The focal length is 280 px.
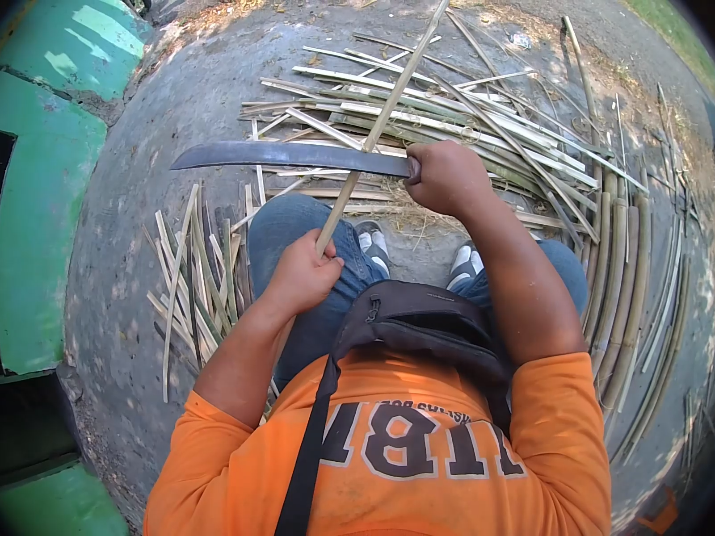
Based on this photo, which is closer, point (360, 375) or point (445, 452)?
point (445, 452)

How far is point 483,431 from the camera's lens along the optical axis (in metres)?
0.22

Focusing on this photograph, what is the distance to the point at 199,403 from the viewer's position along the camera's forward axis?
261mm

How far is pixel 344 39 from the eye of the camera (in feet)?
2.84

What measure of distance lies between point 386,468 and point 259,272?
310mm

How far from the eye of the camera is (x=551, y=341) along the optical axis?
0.24m

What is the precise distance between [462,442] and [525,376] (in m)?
0.12

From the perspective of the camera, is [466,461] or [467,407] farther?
[467,407]

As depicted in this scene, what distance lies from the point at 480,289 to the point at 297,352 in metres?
0.30

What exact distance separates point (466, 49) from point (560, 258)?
1.02m

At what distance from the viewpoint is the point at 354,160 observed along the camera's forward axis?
0.30m

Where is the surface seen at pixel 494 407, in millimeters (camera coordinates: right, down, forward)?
(185, 186, 301)

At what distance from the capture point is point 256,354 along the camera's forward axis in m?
0.30

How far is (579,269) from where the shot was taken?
30.8 centimetres

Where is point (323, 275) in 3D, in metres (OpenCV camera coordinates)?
(-0.041, 0.009, 0.331)

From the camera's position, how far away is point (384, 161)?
313 millimetres

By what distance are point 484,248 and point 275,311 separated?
250mm

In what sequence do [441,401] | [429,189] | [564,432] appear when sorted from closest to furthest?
[564,432] < [441,401] < [429,189]

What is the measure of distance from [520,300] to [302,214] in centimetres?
30.9

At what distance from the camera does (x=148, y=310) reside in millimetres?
813

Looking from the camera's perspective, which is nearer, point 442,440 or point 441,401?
point 442,440

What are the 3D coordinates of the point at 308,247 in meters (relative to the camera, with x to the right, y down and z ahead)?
(-0.060, -0.026, 0.335)

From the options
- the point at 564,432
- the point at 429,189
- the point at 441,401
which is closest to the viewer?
the point at 564,432
